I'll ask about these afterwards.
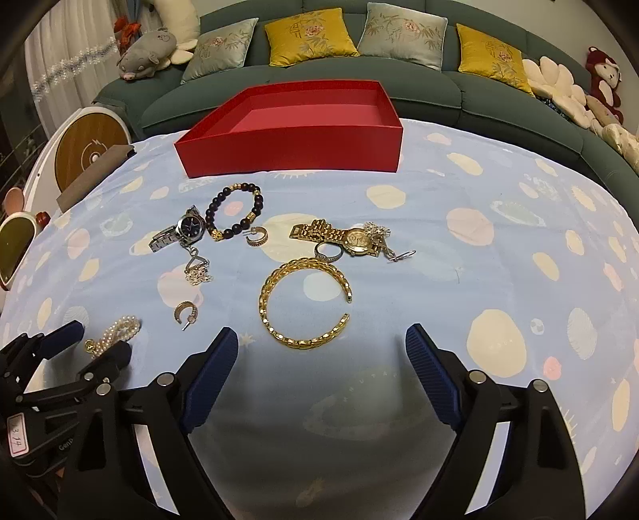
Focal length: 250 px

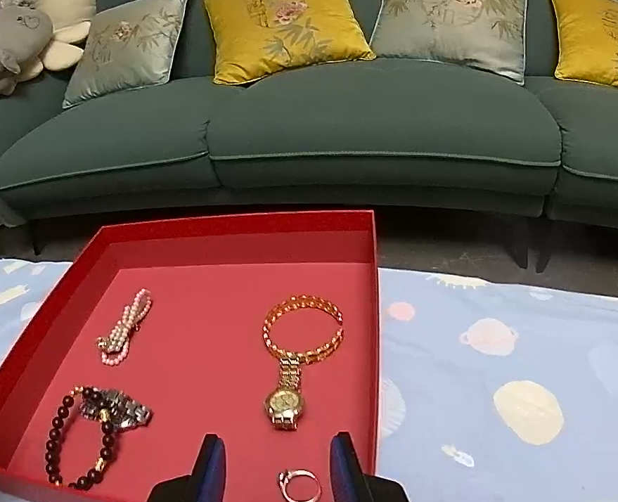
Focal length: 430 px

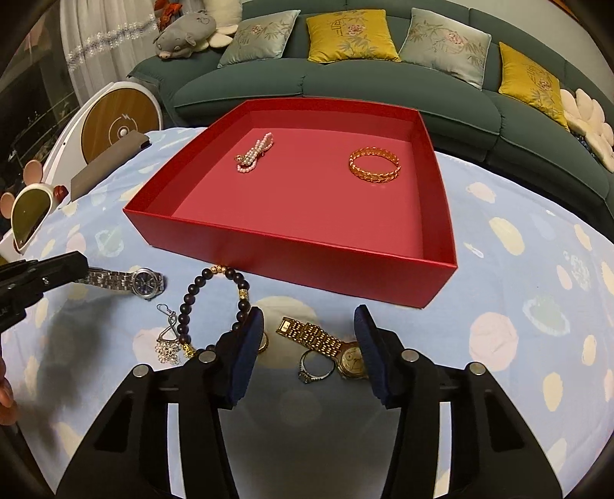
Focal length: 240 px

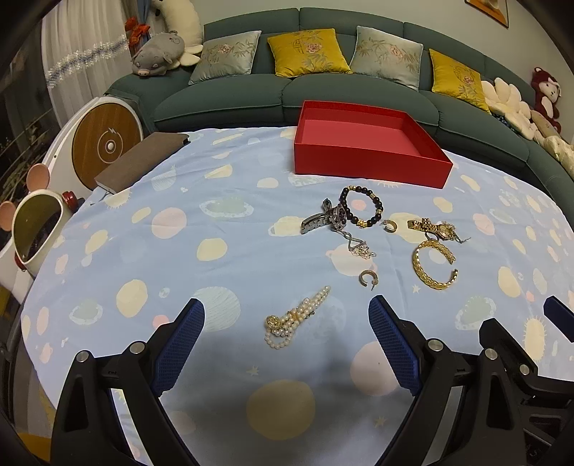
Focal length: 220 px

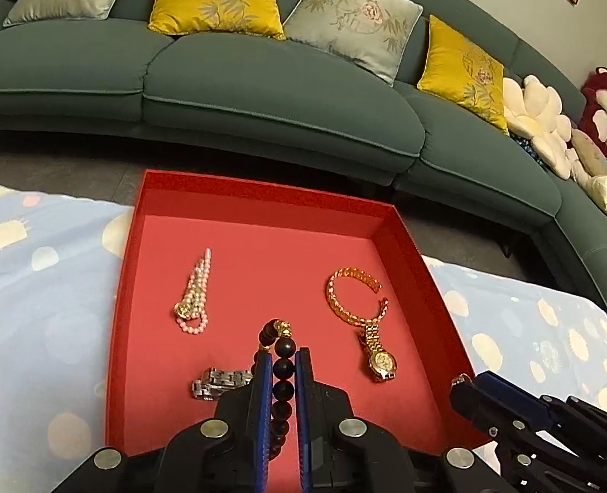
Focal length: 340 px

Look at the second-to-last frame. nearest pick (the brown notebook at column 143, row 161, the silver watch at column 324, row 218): the silver watch
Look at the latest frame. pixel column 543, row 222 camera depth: 107 cm
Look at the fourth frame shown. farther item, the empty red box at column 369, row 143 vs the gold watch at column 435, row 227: the empty red box
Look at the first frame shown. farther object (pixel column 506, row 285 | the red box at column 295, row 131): the red box at column 295, row 131
